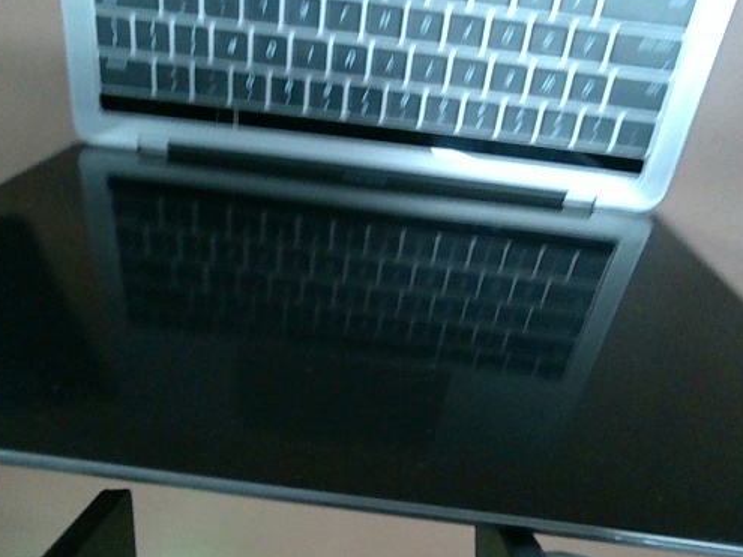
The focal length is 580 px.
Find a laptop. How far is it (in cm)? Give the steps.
Pixel: (514, 54)
Edge pixels: (68, 62), (712, 62)
Span in the image = 712 − 68 = 644 px
True span ≈ 30.5 cm
Depth = focal length × true span / span in the image = 580 × 30.5 / 644 = 27.5 cm
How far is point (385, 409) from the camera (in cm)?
15.0
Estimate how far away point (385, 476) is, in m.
0.13
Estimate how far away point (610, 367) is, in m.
0.17
